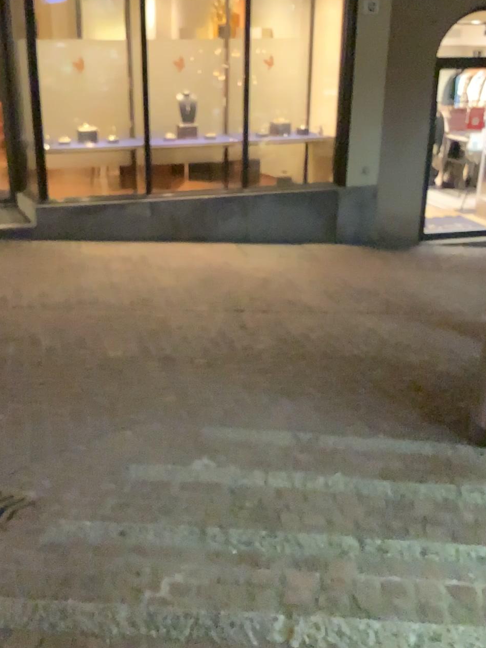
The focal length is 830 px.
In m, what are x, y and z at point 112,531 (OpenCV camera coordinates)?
(-0.49, 0.78, 3.06)

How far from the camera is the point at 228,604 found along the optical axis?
8.32ft

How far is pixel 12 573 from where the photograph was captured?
2.71 m

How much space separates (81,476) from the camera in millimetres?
3560

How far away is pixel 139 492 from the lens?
3.43 meters

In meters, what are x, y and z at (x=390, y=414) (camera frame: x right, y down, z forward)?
(0.83, 0.51, 4.69)

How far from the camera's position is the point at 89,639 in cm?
232

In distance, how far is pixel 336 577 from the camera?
8.93 ft

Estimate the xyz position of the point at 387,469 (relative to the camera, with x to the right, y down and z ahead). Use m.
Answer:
(0.66, 0.67, 3.83)

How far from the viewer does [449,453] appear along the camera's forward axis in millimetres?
4103

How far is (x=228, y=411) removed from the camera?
4.55 m

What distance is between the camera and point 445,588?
2645 mm
